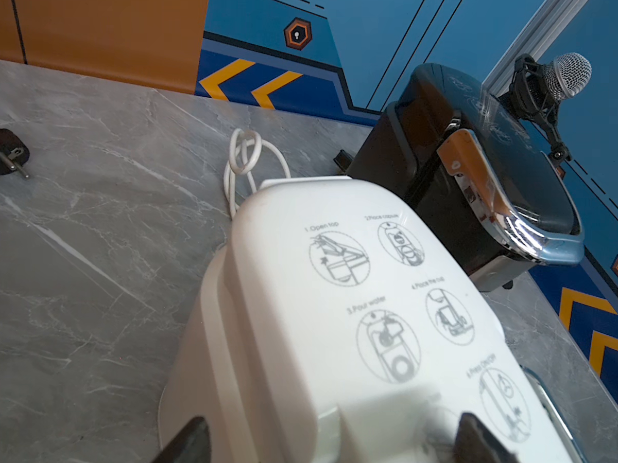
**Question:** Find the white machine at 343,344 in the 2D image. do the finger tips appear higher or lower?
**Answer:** Lower

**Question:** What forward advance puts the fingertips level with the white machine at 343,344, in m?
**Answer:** About 0.018 metres

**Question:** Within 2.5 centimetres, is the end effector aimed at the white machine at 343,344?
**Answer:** Yes

